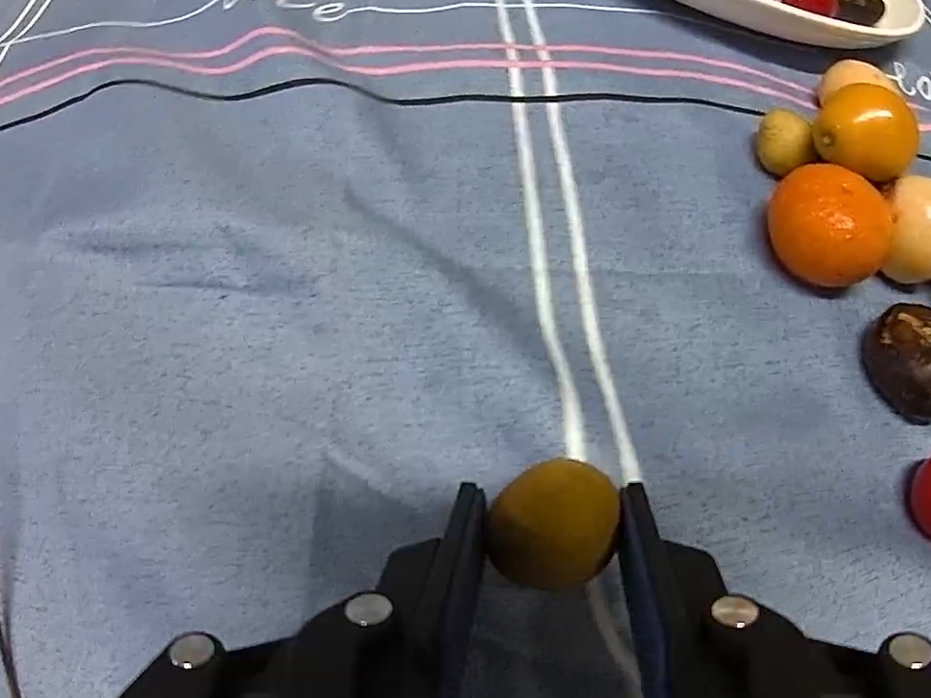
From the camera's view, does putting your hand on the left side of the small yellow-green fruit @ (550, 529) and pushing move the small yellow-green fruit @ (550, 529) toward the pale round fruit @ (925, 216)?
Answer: yes
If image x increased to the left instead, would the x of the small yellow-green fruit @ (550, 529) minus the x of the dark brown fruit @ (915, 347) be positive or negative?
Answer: positive
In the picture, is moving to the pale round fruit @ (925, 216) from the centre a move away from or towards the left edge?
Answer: away from
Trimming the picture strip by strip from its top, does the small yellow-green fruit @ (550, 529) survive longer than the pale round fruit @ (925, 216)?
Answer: yes
